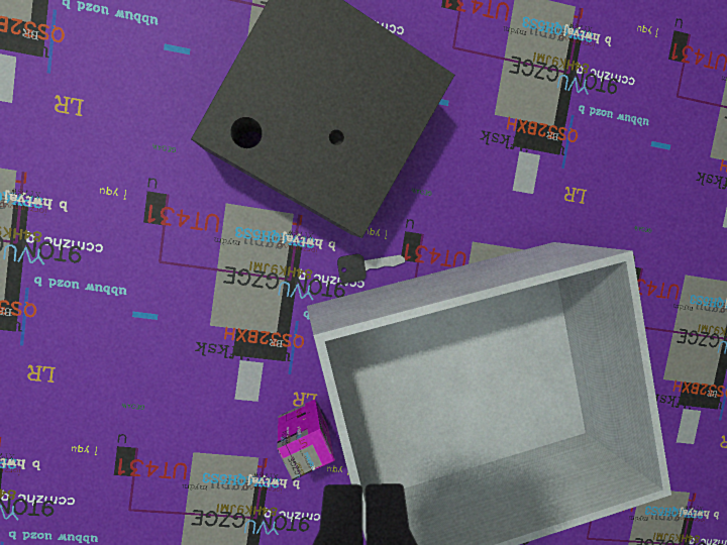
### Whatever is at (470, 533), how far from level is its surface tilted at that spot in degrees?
90

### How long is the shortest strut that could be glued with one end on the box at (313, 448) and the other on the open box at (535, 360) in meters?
0.007

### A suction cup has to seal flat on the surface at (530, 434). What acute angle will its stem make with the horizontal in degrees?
90

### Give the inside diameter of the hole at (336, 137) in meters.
0.010

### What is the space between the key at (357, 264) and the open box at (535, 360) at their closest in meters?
0.009

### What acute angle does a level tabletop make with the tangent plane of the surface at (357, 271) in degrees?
0

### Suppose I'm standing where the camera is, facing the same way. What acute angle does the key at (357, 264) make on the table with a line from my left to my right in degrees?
8

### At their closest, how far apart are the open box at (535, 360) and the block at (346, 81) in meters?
0.044

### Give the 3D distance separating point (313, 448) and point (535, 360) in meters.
0.193

